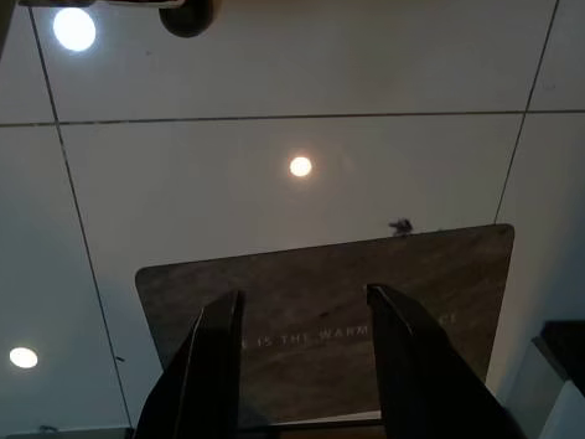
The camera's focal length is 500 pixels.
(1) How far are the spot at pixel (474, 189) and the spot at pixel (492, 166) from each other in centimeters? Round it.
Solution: approx. 4 centimeters
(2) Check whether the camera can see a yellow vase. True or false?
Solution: false
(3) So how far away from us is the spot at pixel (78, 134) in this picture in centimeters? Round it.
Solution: approx. 61 centimeters
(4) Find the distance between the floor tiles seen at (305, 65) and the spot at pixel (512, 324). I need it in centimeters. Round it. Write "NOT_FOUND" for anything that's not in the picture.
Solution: approx. 57 centimeters
